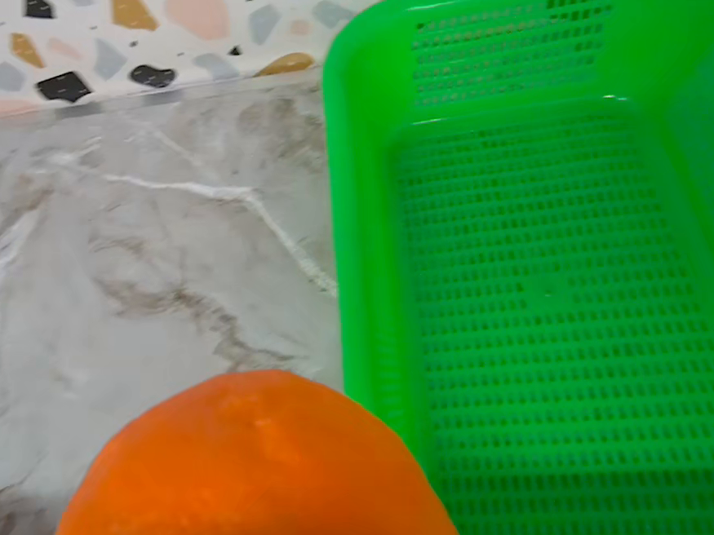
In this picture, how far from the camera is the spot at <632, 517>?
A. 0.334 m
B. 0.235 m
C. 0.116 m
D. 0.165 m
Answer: A.
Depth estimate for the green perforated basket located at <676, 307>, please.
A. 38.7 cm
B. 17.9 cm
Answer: A.
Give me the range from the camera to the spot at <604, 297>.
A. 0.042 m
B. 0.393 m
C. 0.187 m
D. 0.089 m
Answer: B.
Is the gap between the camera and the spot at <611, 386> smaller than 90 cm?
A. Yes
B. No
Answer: A.
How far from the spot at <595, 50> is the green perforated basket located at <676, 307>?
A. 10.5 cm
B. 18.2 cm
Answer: B.
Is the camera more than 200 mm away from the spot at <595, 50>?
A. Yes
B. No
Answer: A.
